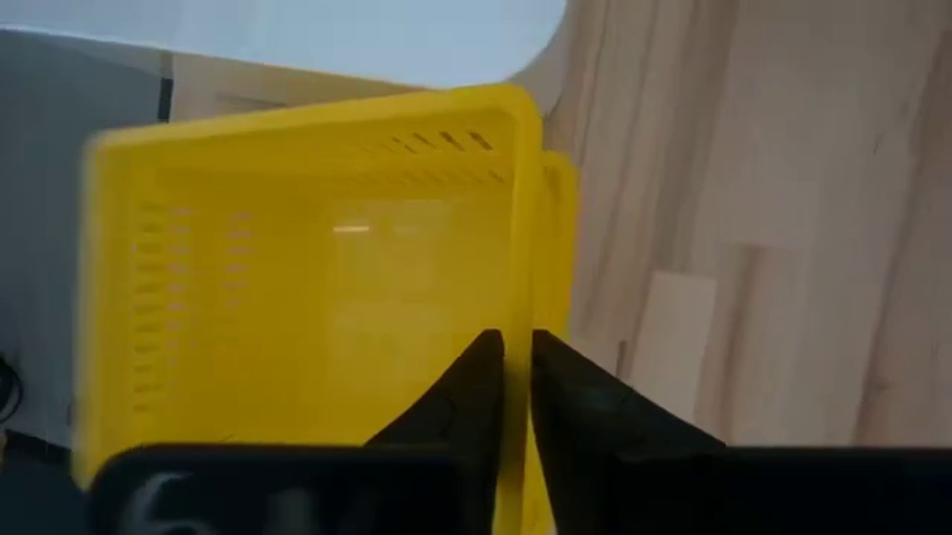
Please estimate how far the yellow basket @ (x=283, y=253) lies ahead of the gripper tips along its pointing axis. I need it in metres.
Roughly 0.088 m ahead of the tips.
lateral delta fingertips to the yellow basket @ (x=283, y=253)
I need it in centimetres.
Best guess: 9.0 cm to the left.
